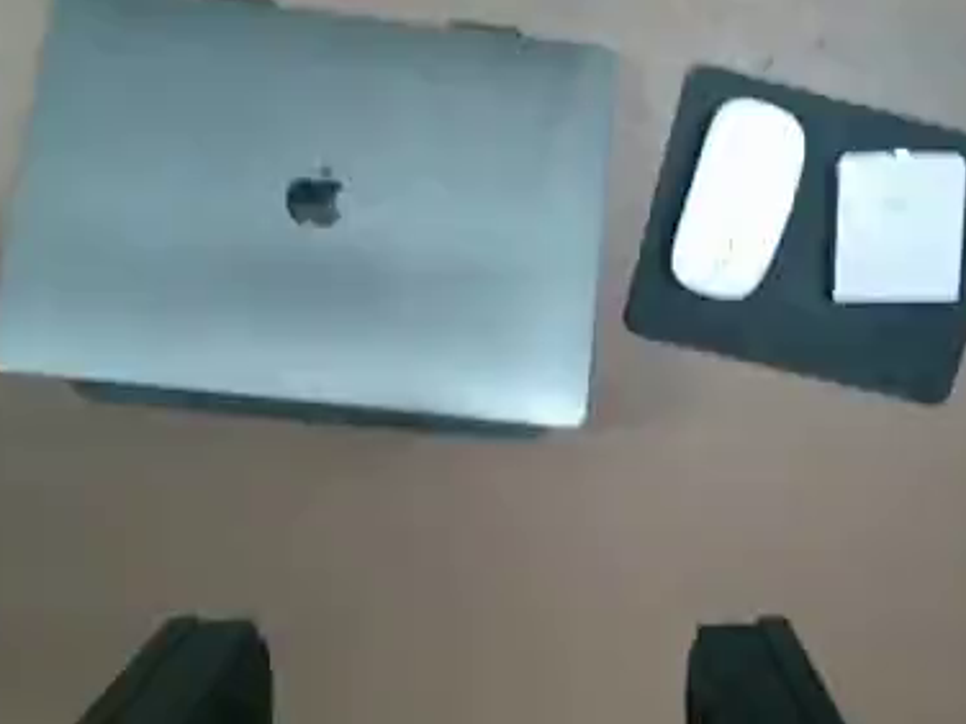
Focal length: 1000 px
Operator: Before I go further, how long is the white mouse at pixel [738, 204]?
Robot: 0.113 m
